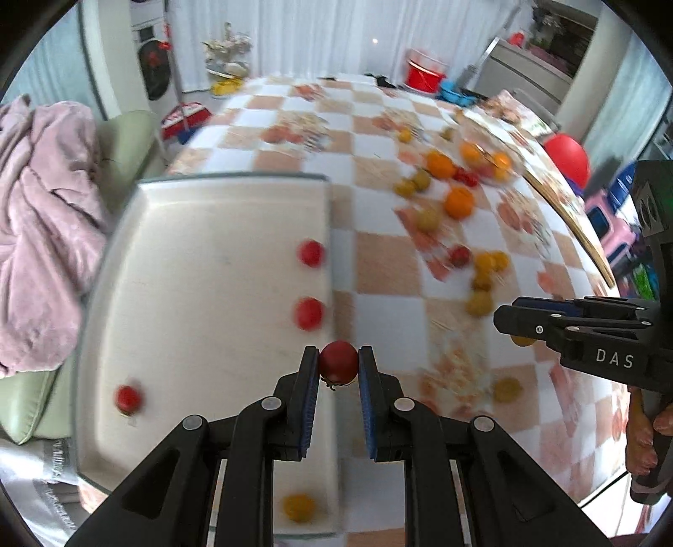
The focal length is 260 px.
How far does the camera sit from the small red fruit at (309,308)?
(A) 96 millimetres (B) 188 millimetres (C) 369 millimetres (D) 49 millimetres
B
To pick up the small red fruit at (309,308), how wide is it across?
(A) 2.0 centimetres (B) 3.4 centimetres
A
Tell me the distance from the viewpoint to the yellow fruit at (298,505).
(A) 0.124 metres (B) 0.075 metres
A
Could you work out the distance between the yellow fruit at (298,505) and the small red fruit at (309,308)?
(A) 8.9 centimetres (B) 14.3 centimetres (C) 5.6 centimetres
B
